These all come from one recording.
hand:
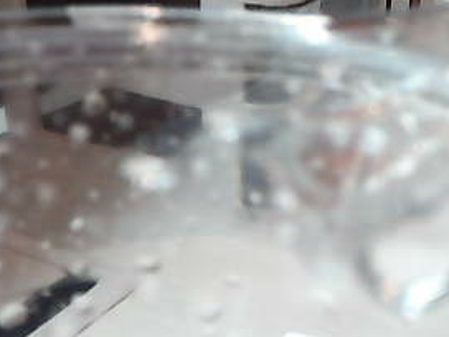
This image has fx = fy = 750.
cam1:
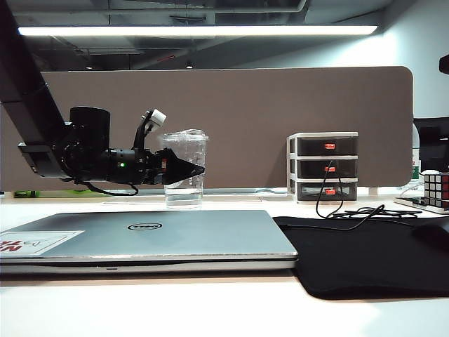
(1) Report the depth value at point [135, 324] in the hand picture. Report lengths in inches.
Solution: Somewhere near 10.9 inches.
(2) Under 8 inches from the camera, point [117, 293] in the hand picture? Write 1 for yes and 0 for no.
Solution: 0
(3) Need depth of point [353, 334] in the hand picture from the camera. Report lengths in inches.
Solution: The depth is 10.6 inches.
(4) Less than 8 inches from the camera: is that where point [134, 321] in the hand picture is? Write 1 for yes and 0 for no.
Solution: 0
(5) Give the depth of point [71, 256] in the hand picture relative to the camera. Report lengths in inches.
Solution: 12.4 inches from the camera.
